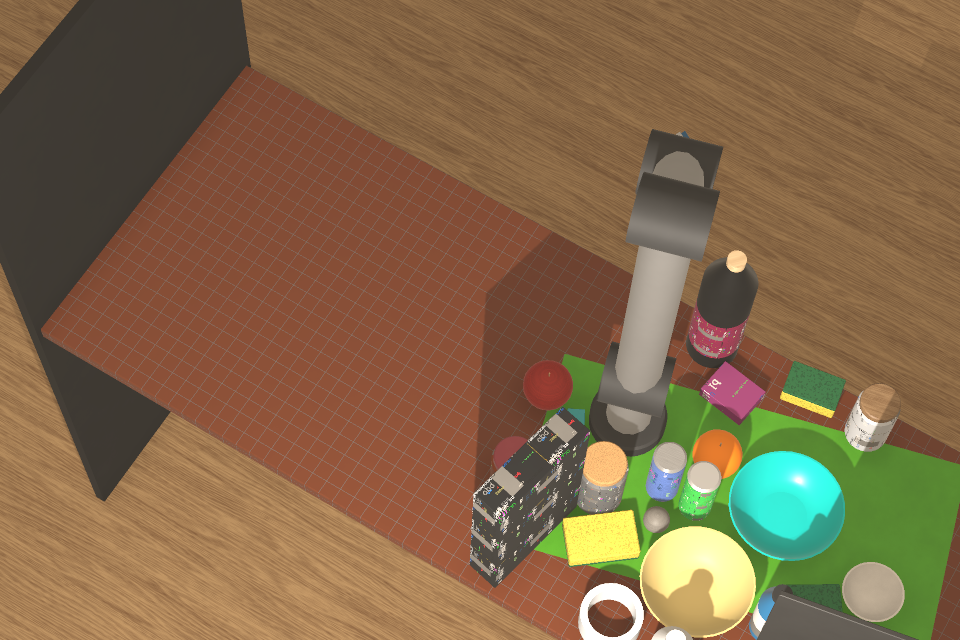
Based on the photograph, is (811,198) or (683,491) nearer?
(683,491)

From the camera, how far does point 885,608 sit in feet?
10.67

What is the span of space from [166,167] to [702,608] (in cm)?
119.1

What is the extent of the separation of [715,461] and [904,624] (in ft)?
1.28

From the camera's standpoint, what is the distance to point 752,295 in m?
3.23

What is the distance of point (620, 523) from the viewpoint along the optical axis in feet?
10.76

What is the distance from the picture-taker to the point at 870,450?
3.36 metres

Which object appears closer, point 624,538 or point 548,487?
point 548,487

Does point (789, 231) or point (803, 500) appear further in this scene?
point (789, 231)

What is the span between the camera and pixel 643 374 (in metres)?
3.12

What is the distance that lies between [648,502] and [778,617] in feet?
1.57

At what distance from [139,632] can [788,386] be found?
4.691 feet

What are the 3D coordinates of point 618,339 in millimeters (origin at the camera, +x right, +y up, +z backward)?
(232, -33, -3451)

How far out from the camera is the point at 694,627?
3.22 metres

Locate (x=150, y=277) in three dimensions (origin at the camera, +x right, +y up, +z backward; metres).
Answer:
(-0.556, 0.072, -3.481)

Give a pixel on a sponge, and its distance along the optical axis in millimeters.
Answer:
[812, 389], 3381 millimeters

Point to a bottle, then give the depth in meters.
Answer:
[722, 310], 3.238 meters

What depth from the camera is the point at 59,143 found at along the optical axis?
3.15 meters

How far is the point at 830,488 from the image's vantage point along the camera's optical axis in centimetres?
330.6
